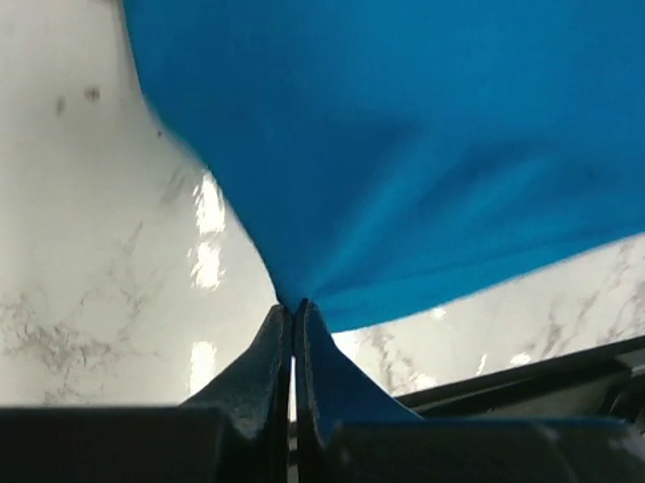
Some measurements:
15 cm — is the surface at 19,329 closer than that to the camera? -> No
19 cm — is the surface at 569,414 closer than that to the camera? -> No
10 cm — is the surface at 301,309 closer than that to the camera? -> No
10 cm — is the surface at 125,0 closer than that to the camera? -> No
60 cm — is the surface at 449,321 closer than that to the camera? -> Yes
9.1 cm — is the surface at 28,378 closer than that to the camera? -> No
